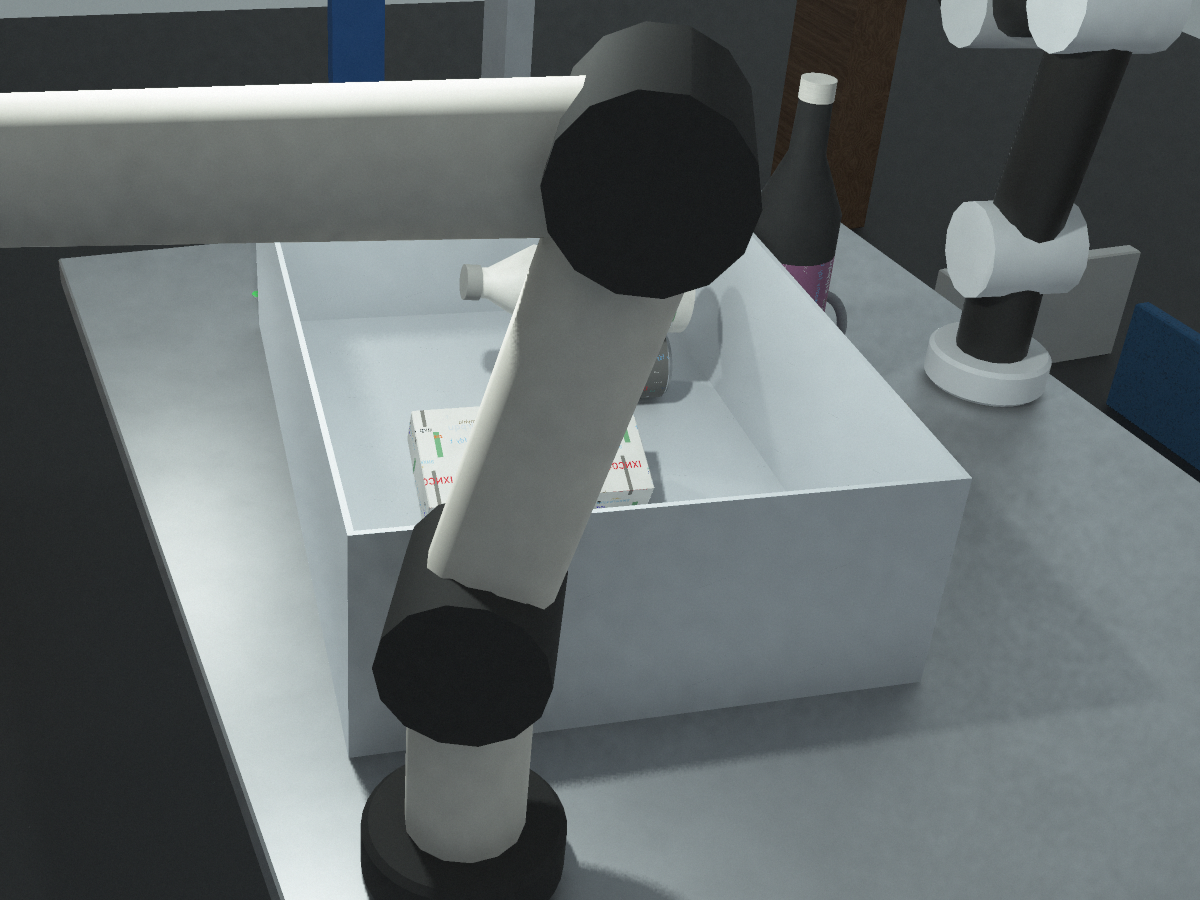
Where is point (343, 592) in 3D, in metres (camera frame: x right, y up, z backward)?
(-0.153, -0.085, -0.893)

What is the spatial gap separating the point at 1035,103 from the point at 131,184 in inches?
34.37

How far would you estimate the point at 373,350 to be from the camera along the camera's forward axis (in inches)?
54.79

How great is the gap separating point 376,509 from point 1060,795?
0.544 metres

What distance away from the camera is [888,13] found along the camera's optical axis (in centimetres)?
386.3

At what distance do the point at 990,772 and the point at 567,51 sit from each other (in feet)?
15.471

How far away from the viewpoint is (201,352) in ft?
4.485

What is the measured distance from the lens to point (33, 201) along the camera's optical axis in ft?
2.123

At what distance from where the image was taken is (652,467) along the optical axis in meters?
1.258

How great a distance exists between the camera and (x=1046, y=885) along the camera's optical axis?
89.7 cm

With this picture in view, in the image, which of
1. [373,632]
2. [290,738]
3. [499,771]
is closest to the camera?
[499,771]

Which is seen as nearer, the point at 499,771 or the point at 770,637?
the point at 499,771

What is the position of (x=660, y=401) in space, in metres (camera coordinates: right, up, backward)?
(0.055, 0.044, -1.355)

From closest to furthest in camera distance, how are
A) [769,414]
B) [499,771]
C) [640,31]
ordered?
[640,31] → [499,771] → [769,414]

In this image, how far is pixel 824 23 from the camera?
12.973ft

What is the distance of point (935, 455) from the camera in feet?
3.273

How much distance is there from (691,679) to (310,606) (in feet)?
0.920

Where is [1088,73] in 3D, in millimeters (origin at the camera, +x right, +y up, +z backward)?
(402, 310, -1231)

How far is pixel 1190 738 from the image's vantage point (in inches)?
40.28

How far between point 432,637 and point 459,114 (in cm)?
25.5

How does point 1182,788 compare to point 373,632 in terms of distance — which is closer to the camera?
point 373,632

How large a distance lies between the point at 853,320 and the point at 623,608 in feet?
2.267

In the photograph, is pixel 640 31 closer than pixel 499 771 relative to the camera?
Yes
